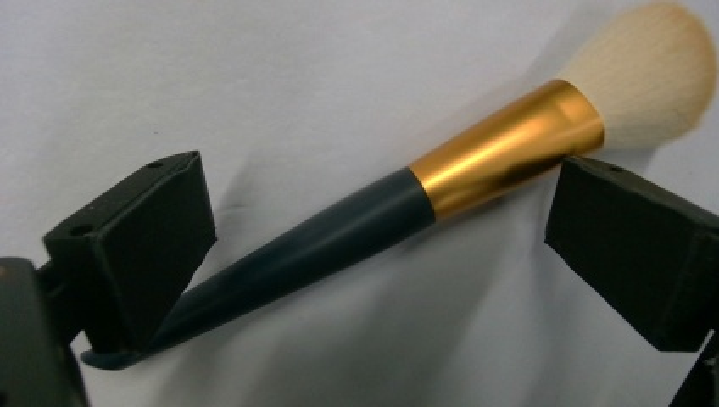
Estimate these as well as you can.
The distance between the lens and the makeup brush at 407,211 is 9.2 cm.
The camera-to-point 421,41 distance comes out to 10.7 cm.
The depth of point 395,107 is 10.7 cm.
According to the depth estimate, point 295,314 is 10.6 cm from the camera.
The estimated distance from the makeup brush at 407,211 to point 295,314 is 4.5 cm.
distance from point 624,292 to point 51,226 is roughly 14.5 cm
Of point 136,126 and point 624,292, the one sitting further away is point 136,126.
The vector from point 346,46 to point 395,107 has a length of 2.3 cm.
